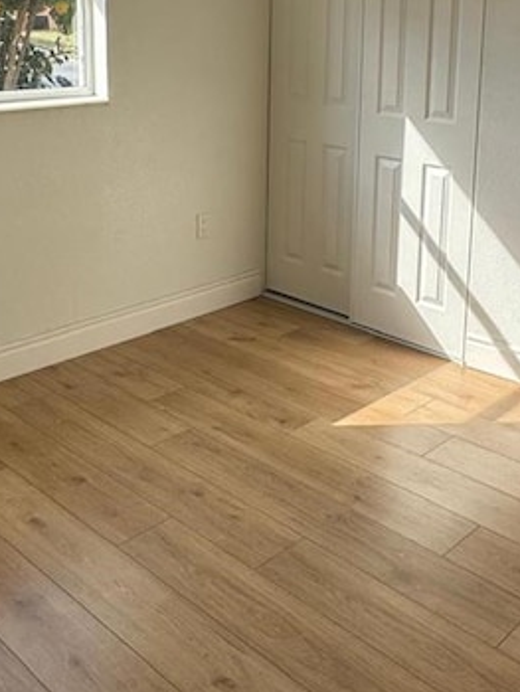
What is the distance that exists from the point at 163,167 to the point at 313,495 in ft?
5.67

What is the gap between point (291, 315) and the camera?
13.8 ft

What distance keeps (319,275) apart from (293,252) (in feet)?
0.65

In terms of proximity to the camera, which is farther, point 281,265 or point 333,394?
point 281,265

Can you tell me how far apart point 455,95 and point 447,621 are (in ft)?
6.55

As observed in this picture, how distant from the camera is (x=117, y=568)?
242 cm

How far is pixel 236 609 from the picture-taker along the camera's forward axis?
2.26 metres

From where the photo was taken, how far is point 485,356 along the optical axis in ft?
11.6

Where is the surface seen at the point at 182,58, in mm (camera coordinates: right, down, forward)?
(-356, -1315, 3602)

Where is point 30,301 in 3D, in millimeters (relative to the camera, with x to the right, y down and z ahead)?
(-944, -201, 3460)

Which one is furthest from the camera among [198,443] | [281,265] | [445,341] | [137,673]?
[281,265]

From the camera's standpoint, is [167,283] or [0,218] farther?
[167,283]

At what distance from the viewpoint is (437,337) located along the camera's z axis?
368 centimetres

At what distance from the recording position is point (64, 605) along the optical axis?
2288 mm

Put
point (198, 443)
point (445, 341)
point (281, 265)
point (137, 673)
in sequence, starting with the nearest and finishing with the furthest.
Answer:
point (137, 673), point (198, 443), point (445, 341), point (281, 265)

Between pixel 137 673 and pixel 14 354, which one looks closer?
pixel 137 673

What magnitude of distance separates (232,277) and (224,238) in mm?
229

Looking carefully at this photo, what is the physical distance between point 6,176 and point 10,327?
0.62 meters

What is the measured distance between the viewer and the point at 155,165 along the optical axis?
369cm

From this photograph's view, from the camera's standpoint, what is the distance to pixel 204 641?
217 centimetres

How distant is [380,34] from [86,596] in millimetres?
2468

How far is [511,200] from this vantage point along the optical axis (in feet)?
10.5

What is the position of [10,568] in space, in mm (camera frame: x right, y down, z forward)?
(-669, 570, 2422)
